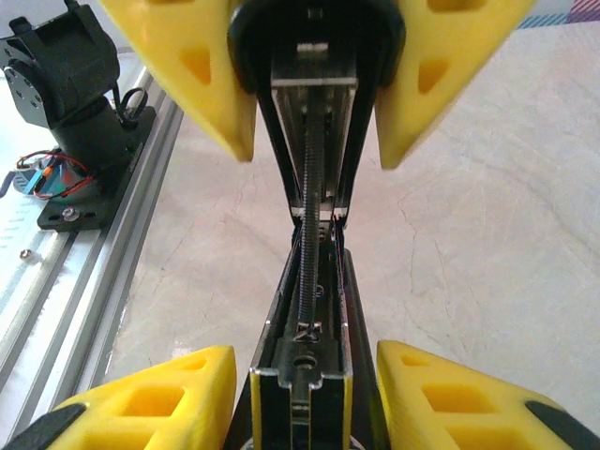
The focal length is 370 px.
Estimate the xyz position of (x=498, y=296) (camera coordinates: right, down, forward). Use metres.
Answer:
(0.145, 0.050, 0.261)

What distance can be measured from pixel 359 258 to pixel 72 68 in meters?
0.280

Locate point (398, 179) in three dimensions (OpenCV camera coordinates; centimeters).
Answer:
(9.8, -4.4, 34.9)

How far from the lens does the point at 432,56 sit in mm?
61

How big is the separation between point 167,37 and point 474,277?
272mm

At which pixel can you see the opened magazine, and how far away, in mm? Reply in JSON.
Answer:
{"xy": [309, 244], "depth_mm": 71}

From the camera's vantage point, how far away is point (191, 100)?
0.064 metres

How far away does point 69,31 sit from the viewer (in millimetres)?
294

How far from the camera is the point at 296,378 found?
64 millimetres

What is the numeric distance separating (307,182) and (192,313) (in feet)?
0.756

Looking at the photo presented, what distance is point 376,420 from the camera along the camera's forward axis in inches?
2.87

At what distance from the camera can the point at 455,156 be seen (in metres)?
0.365

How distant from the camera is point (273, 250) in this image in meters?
0.306

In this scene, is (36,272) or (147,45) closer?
(147,45)

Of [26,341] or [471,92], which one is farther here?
[471,92]

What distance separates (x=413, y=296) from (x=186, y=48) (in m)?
0.245

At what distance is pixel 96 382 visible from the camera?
24.5cm
